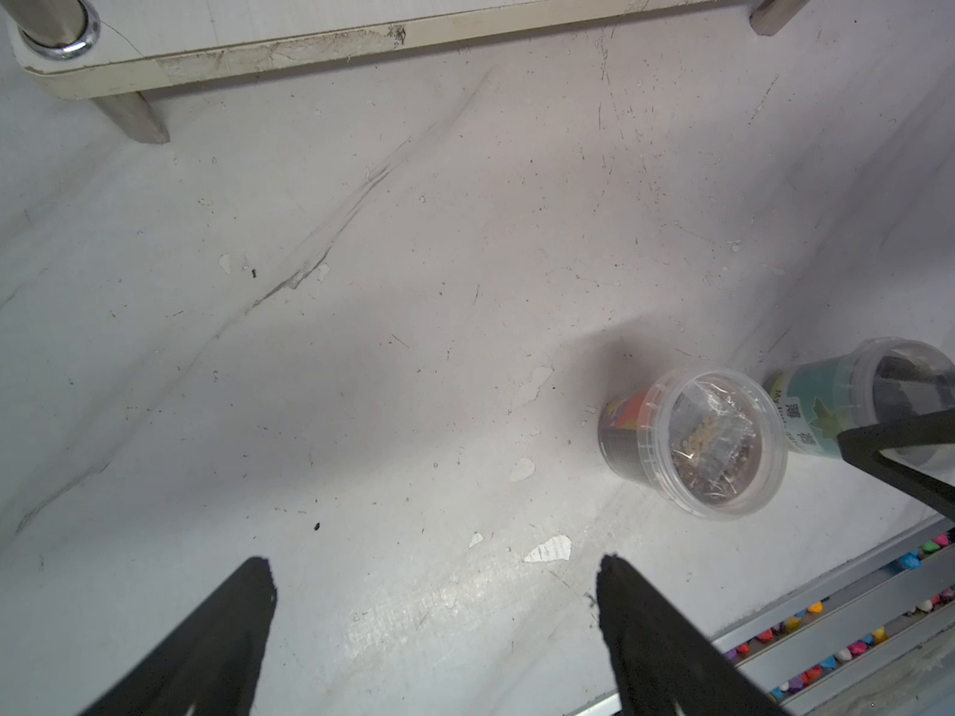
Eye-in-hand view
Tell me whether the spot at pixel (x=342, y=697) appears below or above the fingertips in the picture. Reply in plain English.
The spot at pixel (x=342, y=697) appears below the fingertips in the picture.
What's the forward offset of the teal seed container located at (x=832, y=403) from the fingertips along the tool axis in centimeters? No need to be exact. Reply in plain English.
The forward distance from the fingertips along the gripper's axis to the teal seed container located at (x=832, y=403) is 13 centimeters.
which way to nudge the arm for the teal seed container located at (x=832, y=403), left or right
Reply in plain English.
The side of the gripper that the teal seed container located at (x=832, y=403) is on is the right.
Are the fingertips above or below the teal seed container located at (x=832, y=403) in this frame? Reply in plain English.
The fingertips appear below the teal seed container located at (x=832, y=403) in the frame.
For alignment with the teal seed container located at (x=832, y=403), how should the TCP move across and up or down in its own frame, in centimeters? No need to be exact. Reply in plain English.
The alignment correction needed for the teal seed container located at (x=832, y=403) in the gripper's frame is 22 centimeters right and 4 centimeters down.
